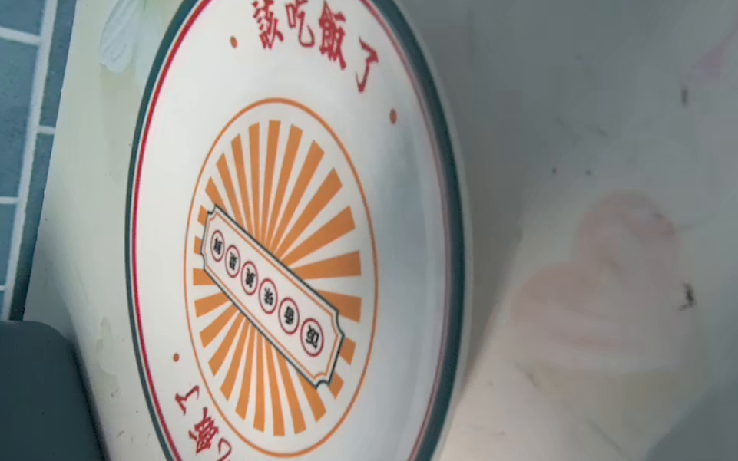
How far does the point at (521, 24) sit from the point at (413, 453) in centimetres?
9.5
How much more depth does the point at (413, 453) have than the point at (678, 317) in centimetres?
2.5
For this image, determine the depth of the point at (28, 344). Use centimetres.
32.3
